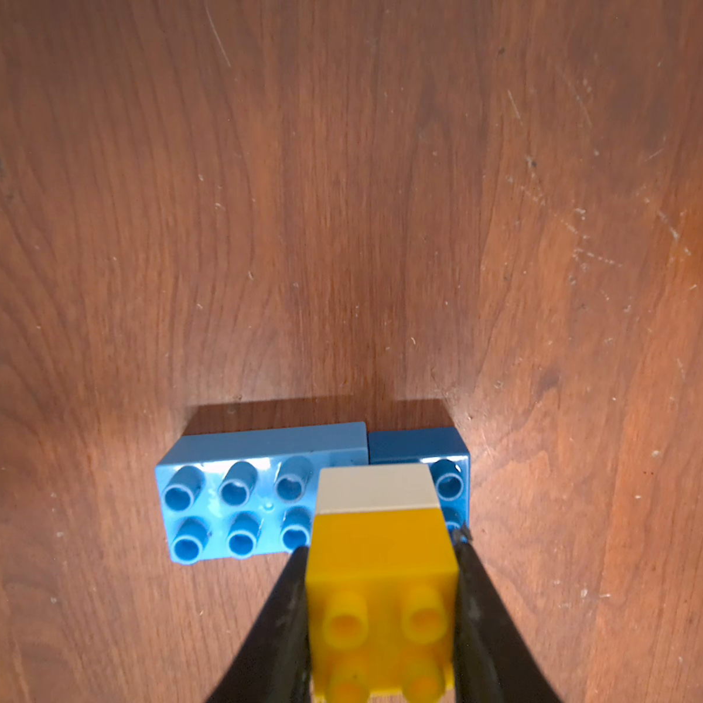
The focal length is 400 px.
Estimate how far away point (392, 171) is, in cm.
12.2
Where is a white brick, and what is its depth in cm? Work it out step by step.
Position in the image: (372, 490)
Edge pixels: (317, 492), (433, 484)
Size in the image = sqrt((433 - 317)^2 + (492 - 484)^2) = 116 px
Physical size: about 2.9 cm
Depth = focal length * physical size / size in the image = 400 * 2.9 / 116 = 10.0 cm
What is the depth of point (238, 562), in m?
0.14
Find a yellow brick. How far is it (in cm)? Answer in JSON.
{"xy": [378, 607], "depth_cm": 7.6}
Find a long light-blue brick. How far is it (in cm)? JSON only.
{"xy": [235, 487], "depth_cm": 11.8}
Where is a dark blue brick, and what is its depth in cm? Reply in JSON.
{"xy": [416, 443], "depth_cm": 13.1}
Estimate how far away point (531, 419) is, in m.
0.14
